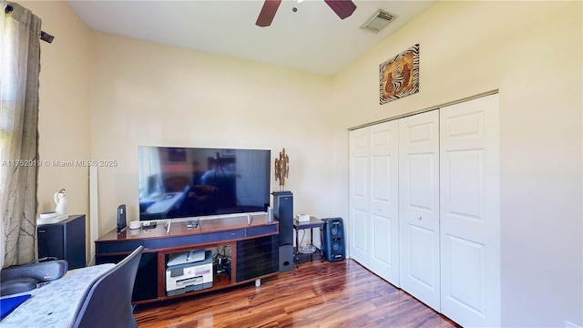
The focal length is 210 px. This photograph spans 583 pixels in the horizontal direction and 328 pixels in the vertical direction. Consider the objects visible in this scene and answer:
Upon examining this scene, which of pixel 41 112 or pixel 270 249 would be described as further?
pixel 270 249

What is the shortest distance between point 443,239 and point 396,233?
0.51 meters

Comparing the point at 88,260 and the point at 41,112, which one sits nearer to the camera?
the point at 41,112

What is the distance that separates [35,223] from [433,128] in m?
3.17

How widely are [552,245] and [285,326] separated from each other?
6.33 feet

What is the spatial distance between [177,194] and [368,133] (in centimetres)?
241

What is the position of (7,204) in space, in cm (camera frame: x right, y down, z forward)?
(-165, 24, 122)

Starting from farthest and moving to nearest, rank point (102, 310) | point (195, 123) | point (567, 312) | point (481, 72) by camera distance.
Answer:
point (195, 123) > point (481, 72) > point (567, 312) > point (102, 310)

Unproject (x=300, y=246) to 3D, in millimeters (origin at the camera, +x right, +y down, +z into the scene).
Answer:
(133, 1267, 3219)

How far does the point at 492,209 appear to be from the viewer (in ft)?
5.18

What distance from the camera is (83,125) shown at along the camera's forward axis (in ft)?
7.09

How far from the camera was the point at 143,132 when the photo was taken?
2465 mm

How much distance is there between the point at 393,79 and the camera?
2322 millimetres

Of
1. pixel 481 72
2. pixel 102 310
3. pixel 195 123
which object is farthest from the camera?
pixel 195 123

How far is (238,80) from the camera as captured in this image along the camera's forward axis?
113 inches

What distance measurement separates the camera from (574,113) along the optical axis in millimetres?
1193

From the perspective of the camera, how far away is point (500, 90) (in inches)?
59.3

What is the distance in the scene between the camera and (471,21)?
1.66 metres

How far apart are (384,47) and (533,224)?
2.10 m

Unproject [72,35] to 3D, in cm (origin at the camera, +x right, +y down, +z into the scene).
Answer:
(-208, -122, 199)

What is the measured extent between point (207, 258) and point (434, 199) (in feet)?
7.78

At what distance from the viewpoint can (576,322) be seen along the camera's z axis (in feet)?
3.92

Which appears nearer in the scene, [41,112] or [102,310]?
[102,310]
